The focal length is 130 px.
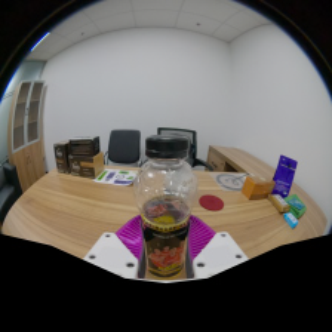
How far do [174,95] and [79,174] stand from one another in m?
1.480

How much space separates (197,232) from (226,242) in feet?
0.096

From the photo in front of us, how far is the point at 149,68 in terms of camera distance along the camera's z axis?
1341mm

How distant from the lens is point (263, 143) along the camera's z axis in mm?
1045

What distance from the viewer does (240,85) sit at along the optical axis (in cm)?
127.4

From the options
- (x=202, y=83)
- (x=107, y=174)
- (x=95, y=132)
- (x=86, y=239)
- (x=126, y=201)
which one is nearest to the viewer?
(x=86, y=239)

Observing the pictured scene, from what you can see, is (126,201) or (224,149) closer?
(126,201)

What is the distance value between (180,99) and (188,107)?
6.07 inches

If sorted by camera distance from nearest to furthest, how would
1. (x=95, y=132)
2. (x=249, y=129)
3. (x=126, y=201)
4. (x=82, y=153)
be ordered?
(x=126, y=201) < (x=82, y=153) < (x=249, y=129) < (x=95, y=132)

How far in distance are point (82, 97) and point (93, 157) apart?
1625mm

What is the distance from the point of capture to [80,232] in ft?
0.757

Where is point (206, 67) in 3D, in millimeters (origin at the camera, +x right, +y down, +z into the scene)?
(562, -1377, 1359)

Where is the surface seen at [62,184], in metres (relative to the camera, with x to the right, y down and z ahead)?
(-0.430, 0.080, 0.400)

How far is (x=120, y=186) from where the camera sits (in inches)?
18.39

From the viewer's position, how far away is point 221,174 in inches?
25.51

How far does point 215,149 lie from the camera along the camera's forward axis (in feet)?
4.093

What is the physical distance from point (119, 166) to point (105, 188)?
0.720ft

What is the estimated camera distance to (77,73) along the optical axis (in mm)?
1193

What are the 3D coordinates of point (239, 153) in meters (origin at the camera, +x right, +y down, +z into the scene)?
(0.768, -0.126, 1.216)

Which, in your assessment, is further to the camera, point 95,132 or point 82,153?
point 95,132

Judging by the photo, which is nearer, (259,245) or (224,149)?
(259,245)

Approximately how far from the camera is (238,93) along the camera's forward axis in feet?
4.565

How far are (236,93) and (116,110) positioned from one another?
1679 millimetres
